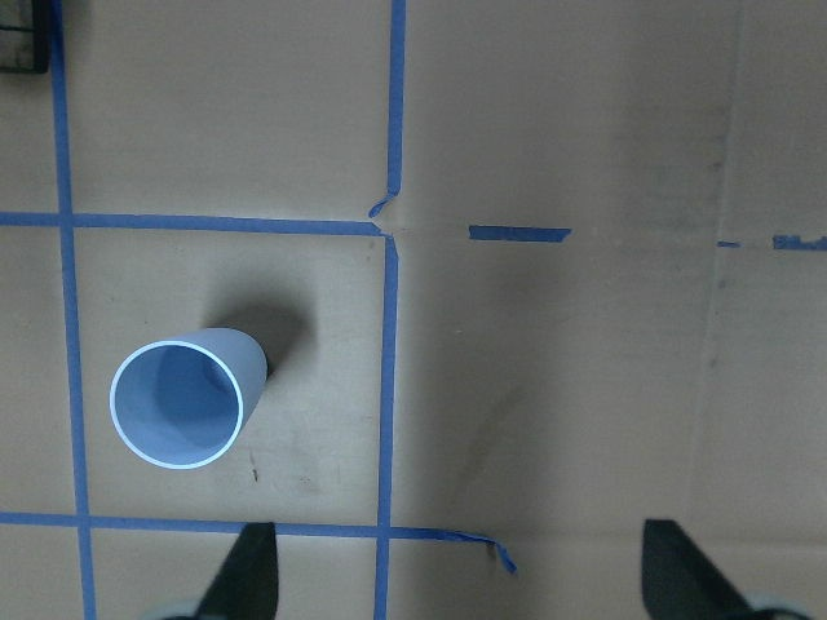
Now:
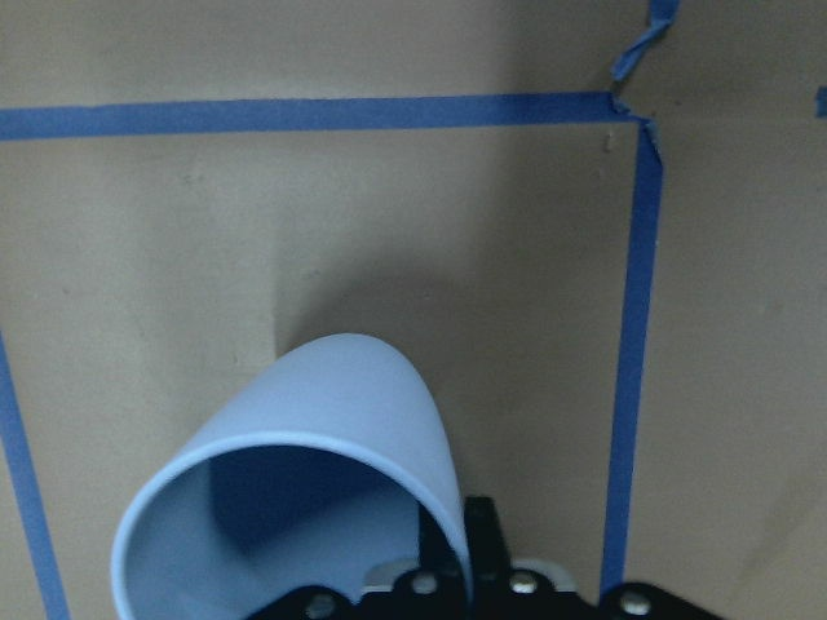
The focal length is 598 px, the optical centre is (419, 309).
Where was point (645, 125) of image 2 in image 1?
[389, 238]
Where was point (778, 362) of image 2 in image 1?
[465, 359]
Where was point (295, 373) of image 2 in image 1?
[208, 334]
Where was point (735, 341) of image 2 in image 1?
[441, 346]
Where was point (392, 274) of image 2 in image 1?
[269, 300]
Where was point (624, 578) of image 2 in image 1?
[392, 480]
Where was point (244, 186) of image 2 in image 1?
[201, 254]
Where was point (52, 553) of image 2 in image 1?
[83, 441]
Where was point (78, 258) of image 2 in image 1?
[120, 283]
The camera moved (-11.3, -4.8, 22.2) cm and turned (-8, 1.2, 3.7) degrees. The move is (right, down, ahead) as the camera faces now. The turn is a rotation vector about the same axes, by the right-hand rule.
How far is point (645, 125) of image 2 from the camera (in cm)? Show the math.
Same point in image 1: (389, 238)
Lens distortion: small
Corrected for the turn = (389, 238) rotated by (8, -1.2, -3.7) degrees = (368, 154)
Shift in x = 368 - 645 = -277 px
Pixels from centre = 368 - 419 = -51 px
Depth = (focal length * move right - pixels from centre * move ahead) / shift = (598 * (-11.3) - (-51) * 22.2) / (-277) = (-6757.4 - (-1132.2)) / (-277) = -5625.2 / (-277) = 20.3 cm
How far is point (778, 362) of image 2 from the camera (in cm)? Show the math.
Same point in image 1: (465, 359)
Lens distortion: small
Corrected for the turn = (465, 359) rotated by (8, -1.2, -3.7) degrees = (453, 273)
Shift in x = 453 - 778 = -325 px
Pixels from centre = 453 - 419 = 34 px
Depth = (focal length * move right - pixels from centre * move ahead) / shift = (598 * (-11.3) - 34 * 22.2) / (-325) = (-6757.4 - 754.8) / (-325) = -7512.2 / (-325) = 23.1 cm
